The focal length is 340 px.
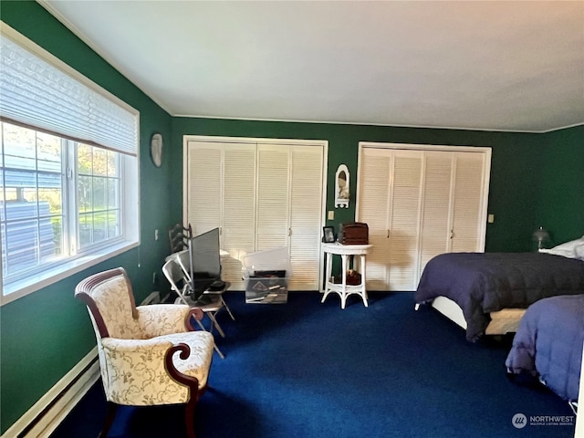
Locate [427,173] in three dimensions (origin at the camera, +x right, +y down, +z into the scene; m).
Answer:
(1.91, -0.64, 4.73)

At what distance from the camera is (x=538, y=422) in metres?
2.17

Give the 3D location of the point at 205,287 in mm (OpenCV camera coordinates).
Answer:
(-825, 659, 3217)

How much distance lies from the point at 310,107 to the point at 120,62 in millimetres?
1942

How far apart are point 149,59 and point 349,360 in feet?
9.48

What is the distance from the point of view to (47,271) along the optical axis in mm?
2066

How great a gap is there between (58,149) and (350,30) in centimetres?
201

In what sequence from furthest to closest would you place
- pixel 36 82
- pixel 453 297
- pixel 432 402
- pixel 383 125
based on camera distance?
pixel 383 125 → pixel 453 297 → pixel 432 402 → pixel 36 82

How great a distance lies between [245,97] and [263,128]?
1098 mm

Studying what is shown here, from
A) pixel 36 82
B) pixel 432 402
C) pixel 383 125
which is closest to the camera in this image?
pixel 36 82

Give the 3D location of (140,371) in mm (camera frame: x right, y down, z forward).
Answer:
(-820, 830, 1825)

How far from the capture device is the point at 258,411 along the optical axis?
221 cm

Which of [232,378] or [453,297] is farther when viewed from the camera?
[453,297]

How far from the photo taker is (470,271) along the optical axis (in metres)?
3.31

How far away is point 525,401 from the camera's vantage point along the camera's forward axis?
2365mm

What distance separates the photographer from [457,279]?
3.40 meters

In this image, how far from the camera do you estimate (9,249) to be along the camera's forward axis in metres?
1.78

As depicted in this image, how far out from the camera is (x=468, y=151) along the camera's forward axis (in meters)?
4.78

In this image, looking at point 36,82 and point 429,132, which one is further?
point 429,132

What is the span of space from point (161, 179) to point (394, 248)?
10.7 feet

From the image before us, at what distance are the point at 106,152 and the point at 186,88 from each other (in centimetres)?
95

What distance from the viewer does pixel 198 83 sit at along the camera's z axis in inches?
119

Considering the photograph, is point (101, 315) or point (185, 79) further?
point (185, 79)
